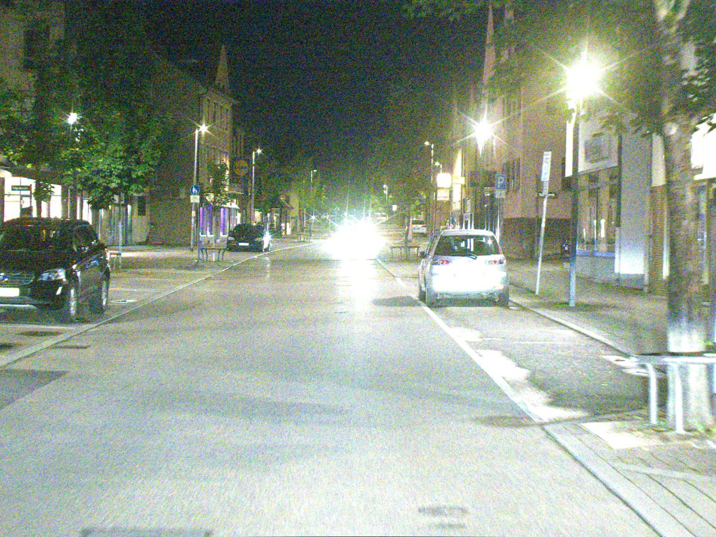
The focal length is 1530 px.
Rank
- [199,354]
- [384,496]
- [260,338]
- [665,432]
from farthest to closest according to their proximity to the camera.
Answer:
[260,338], [199,354], [665,432], [384,496]

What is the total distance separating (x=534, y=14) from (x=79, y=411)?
6218 mm

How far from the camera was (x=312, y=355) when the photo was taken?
19436 millimetres

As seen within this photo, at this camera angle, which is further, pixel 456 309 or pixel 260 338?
pixel 456 309

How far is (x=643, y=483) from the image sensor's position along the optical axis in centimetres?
970

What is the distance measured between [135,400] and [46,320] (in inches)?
443

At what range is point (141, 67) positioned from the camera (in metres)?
47.1

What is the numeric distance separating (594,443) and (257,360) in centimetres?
793

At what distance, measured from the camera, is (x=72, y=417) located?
13002mm

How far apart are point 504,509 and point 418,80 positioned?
184 ft

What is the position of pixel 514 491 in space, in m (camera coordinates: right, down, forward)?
(0.97, 1.37, 9.50)

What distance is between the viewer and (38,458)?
1061 cm

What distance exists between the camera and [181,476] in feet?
32.6

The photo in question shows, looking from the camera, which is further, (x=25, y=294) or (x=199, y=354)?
(x=25, y=294)

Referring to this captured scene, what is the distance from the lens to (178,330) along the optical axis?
23.9 meters

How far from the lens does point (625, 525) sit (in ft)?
27.6

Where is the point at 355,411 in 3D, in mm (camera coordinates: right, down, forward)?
(-22, 1272, 13692)

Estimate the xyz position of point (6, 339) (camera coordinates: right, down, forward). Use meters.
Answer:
(-4.86, 0.98, 21.20)

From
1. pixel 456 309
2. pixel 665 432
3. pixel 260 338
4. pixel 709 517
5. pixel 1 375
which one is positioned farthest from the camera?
pixel 456 309

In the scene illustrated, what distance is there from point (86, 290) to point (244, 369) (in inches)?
309

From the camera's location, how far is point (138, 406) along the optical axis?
45.5 feet

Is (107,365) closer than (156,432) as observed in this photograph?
No

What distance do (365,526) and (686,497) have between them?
6.74ft
